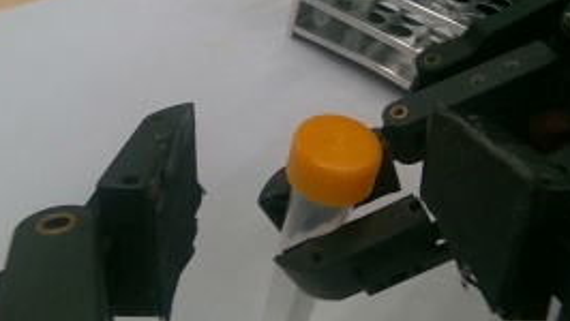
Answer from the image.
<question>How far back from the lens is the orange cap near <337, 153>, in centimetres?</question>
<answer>10.6</answer>
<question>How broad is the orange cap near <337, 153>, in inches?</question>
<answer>0.8</answer>
